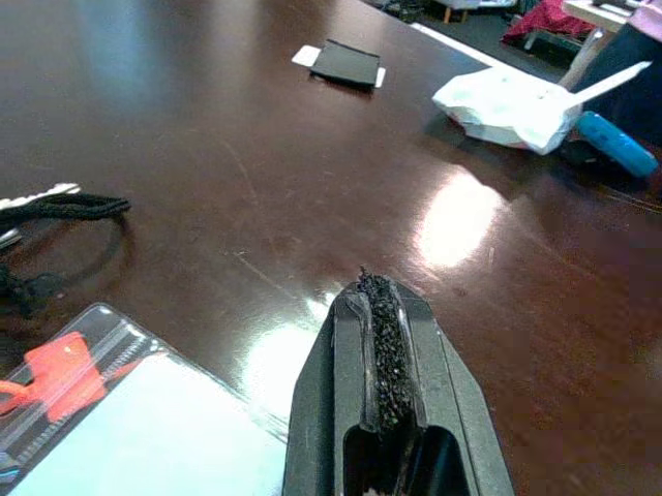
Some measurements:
camera to pixel (332, 128) distance pls
(Unit: inches) No need to be exact.
13
What is the depth value of pixel (541, 352)? (Unit: inches) No need to be exact.
8
Ranking pixel (74, 117) and pixel (513, 194) by distance from the camera, which comes out farther?
pixel (513, 194)
